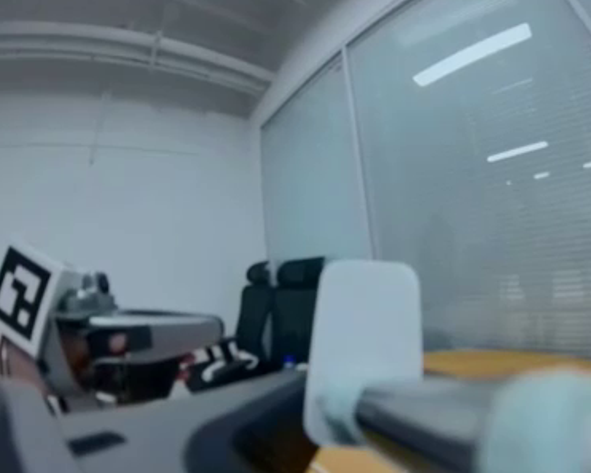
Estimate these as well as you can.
### At what distance from the camera does point [325, 241] appear in m?
1.37

### Order point [365, 117] and point [211, 134] by distance to the camera: which is closest?
point [365, 117]

### Compute the depth of point [274, 136] in camera coordinates. Measure in m.
1.91

### Tell me whether point [152, 274] is closer to the camera than point [497, 137].
no

